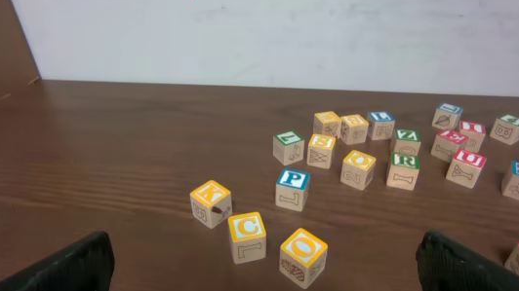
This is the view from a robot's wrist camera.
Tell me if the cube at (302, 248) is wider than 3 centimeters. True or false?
True.

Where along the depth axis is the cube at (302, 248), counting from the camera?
0.259 meters.

